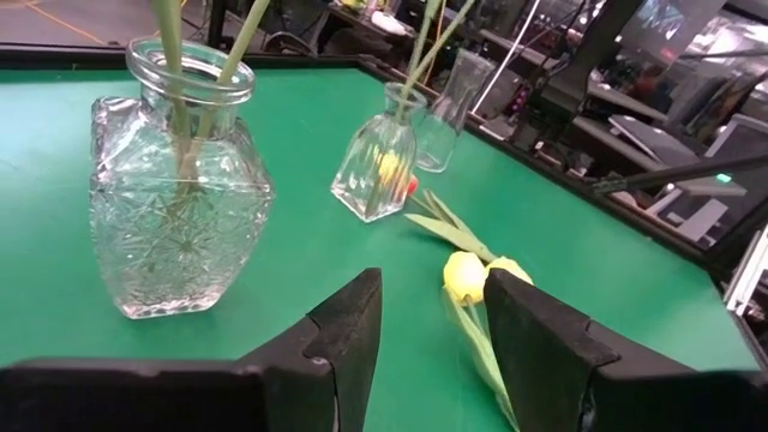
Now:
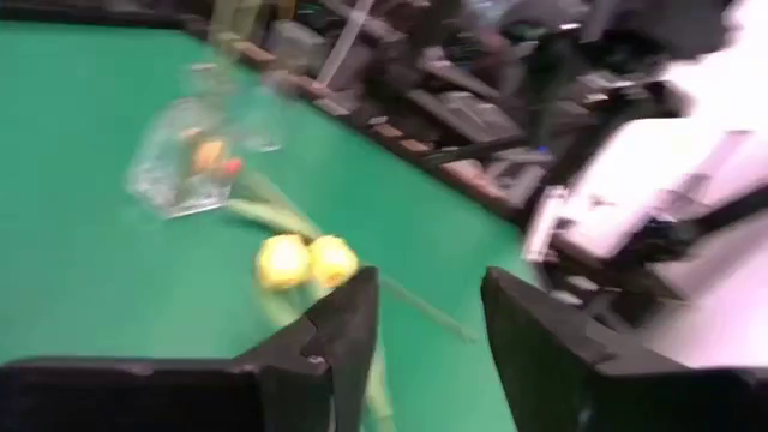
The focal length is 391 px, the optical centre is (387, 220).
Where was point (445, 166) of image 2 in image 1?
[614, 195]
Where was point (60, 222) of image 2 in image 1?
[288, 223]
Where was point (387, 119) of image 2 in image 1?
[542, 145]
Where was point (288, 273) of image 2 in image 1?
[474, 288]
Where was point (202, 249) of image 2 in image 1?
[391, 257]
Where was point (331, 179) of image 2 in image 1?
[496, 202]
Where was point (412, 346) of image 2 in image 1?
hidden
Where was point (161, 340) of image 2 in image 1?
hidden
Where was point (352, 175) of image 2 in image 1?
[516, 200]
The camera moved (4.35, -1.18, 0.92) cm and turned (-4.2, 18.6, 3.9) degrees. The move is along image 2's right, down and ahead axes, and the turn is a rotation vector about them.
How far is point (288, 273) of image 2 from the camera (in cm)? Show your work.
Same point in image 1: (474, 288)
Lens distortion: small
Corrected for the turn = (474, 288) rotated by (4.2, -18.6, -3.9) degrees = (349, 256)
Disparity in x = 349 - 288 = 61 px
Pixels from centre = 349 - 387 = -38 px
Depth = (focal length * move right - pixels from centre * move ahead) / disparity = (391 * 4.35 - (-38) * 0.92) / 61 = (1700.85 - (-34.96)) / 61 = 1735.81 / 61 = 28.5 cm
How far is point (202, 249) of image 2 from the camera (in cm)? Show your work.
Same point in image 1: (391, 257)
Lens distortion: small
Corrected for the turn = (391, 257) rotated by (4.2, -18.6, -3.9) degrees = (262, 233)
Disparity in x = 262 - 202 = 60 px
Pixels from centre = 262 - 387 = -125 px
Depth = (focal length * move right - pixels from centre * move ahead) / disparity = (391 * 4.35 - (-125) * 0.92) / 60 = (1700.85 - (-115)) / 60 = 1815.85 / 60 = 30.3 cm
